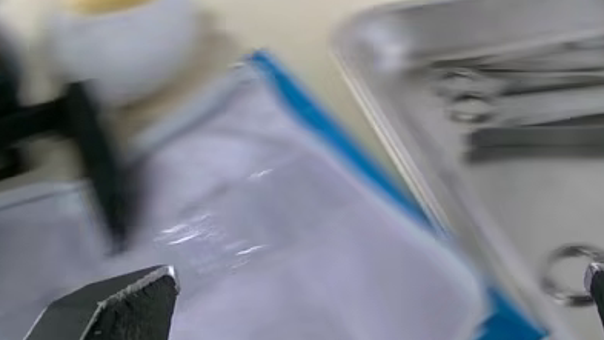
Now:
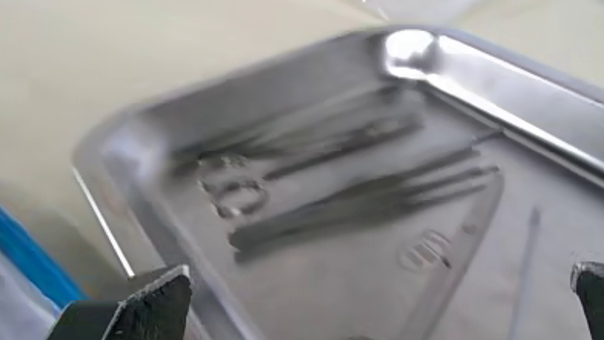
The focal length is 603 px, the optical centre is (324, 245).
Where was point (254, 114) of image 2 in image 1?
[491, 34]
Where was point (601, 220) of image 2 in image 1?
out of view
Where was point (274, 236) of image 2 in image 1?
[505, 144]
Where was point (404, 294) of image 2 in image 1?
out of view
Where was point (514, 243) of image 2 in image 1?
out of view
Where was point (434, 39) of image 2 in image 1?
out of view
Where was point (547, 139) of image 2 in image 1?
out of view
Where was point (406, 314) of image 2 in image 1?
out of view
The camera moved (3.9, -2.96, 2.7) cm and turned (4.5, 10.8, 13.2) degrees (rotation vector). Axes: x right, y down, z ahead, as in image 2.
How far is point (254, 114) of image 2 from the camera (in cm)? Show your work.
Same point in image 1: (491, 34)
Lens distortion: small
Corrected for the turn = (491, 34) rotated by (-4.5, -10.8, -13.2) degrees = (328, 72)
Disparity in x = 328 - 254 = 74 px
Pixels from centre = 328 - 324 = 4 px
Depth = (focal length * move right - pixels from centre * move ahead) / disparity = (603 * 3.9 - 4 * 2.7) / 74 = (2351.7 - 10.8) / 74 = 2340.9 / 74 = 31.6 cm
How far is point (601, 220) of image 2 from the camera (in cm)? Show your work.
Same point in image 1: out of view, so can't triangulate
Depth by eye ≈ 23.9 cm
